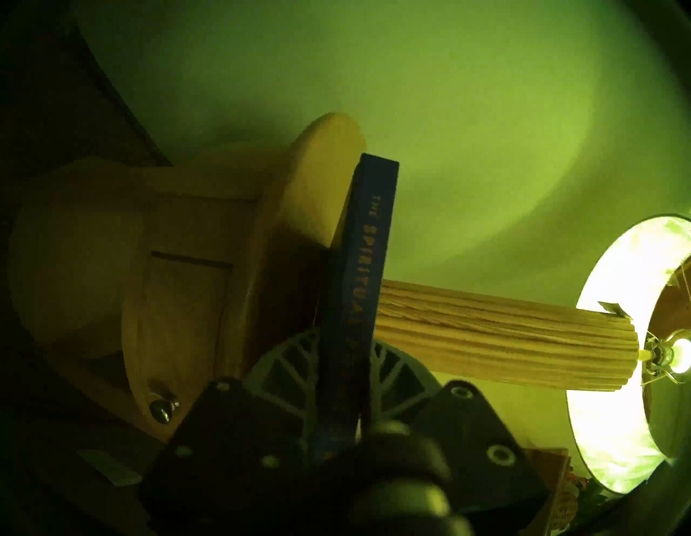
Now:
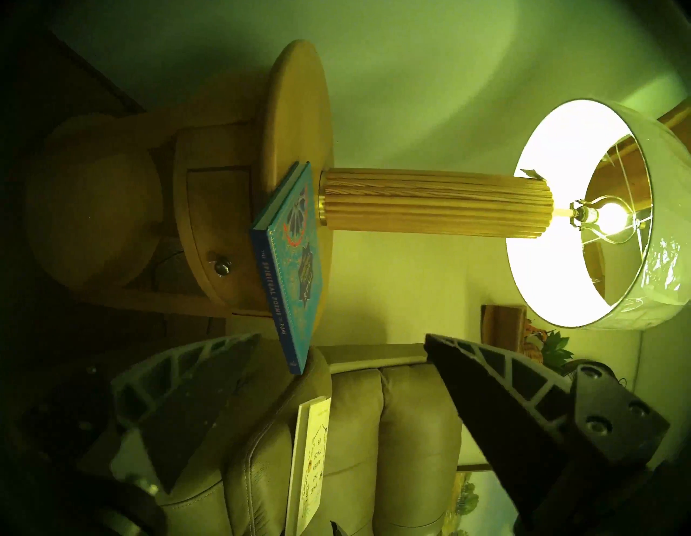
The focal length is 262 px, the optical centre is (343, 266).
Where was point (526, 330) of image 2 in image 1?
[567, 480]
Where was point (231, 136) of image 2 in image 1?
[221, 217]
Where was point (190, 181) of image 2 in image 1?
[150, 268]
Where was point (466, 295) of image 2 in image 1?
hidden
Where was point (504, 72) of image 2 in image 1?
[568, 185]
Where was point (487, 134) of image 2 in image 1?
[539, 254]
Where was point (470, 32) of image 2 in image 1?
[535, 137]
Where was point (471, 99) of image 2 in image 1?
[526, 215]
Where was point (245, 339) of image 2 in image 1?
on the gripper
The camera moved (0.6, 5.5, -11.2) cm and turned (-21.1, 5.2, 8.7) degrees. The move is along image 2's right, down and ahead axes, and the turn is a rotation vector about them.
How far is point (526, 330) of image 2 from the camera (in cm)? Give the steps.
Match in image 1: (567, 480)
Lens distortion: too large to triangulate
Depth ≈ 108.1 cm
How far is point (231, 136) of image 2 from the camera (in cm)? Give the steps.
Match in image 1: (221, 217)
Lens distortion: small
Corrected for the turn = (221, 217) rotated by (21.1, -5.2, -8.7) degrees = (155, 125)
Shift in x = 155 - 231 = -76 px
Pixels from centre = 155 - 343 = -188 px
Depth = (focal length × move right - pixels from centre × move ahead) / shift = (262 × 0.6 - (-188) × (-11.2)) / (-76) = (157.2 - 2105.6) / (-76) = -1948.4 / (-76) = 25.6 cm
